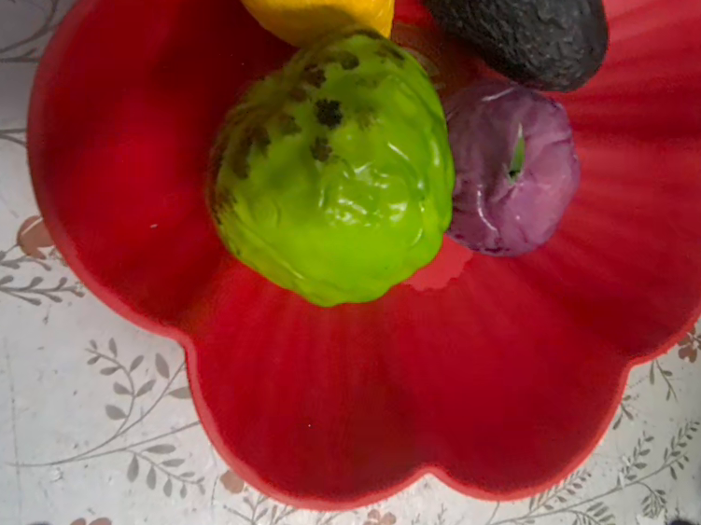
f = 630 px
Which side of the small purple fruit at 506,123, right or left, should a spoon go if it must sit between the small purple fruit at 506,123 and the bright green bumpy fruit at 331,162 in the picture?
left

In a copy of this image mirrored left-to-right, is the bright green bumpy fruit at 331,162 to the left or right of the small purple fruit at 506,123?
right

